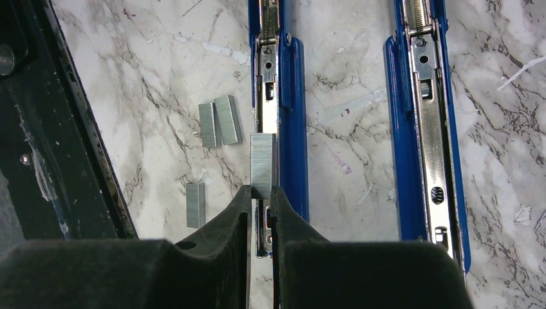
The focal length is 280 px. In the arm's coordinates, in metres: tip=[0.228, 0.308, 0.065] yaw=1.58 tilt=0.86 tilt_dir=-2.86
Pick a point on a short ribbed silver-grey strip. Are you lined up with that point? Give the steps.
Short ribbed silver-grey strip: pixel (194, 188)
Where the gripper would land if lowered vertically: (290, 178)
Gap right in the picture ≈ -0.077 m
Gap up in the picture ≈ -0.009 m
Picture right, in the arm's axes = (cos(yaw), sin(yaw)) = (cos(1.58), sin(1.58)) = (-0.009, 1.000)
Picture up, in the arm's axes = (-sin(yaw), cos(yaw)) = (-1.000, -0.009)
Move = gap right × picture right + gap up × picture up = -0.077 × (-0.009, 1.000) + (-0.009) × (-1.000, -0.009) = (0.010, -0.077) m
Goal = tip + move = (0.228, 0.308) + (0.010, -0.077) = (0.238, 0.231) m
Length of the move = √(0.010² + (-0.077)²) = 0.078 m
Lined up (within 0.02 m)? 0.078 ≥ 0.02, so no
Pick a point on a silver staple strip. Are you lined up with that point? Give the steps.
Silver staple strip: pixel (262, 140)
Where the gripper would land if lowered vertically: (290, 178)
Gap right in the picture ≈ -0.001 m
Gap up in the picture ≈ 0.027 m
Picture right, in the arm's axes = (cos(yaw), sin(yaw)) = (cos(1.58), sin(1.58)) = (-0.009, 1.000)
Picture up, in the arm's axes = (-sin(yaw), cos(yaw)) = (-1.000, -0.009)
Move = gap right × picture right + gap up × picture up = -0.001 × (-0.009, 1.000) + 0.027 × (-1.000, -0.009) = (-0.027, -0.001) m
Goal = tip + move = (0.228, 0.308) + (-0.027, -0.001) = (0.201, 0.307) m
Length of the move = √((-0.027)² + (-0.001)²) = 0.027 m
Lined up (within 0.02 m)? 0.027 ≥ 0.02, so no
